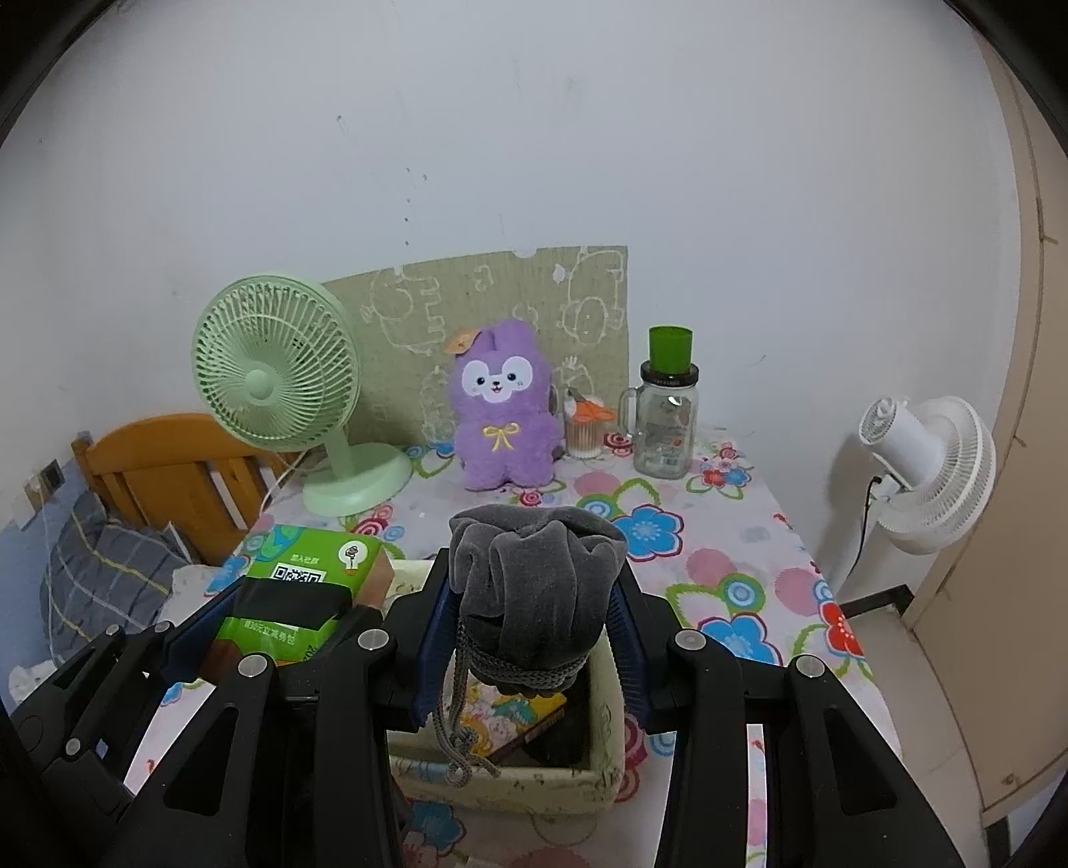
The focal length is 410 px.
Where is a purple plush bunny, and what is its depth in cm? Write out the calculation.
Position in the image: (509, 435)
Opposite edges: (454, 409), (548, 401)
Apparent size = sqrt((548 - 454)^2 + (409 - 401)^2) = 94 px
Physical size ≈ 12.1 cm
Depth = focal length * physical size / apparent size = 410 * 12.1 / 94 = 52.8 cm
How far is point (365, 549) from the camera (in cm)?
13.2
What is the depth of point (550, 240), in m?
0.498
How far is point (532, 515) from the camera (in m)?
0.102
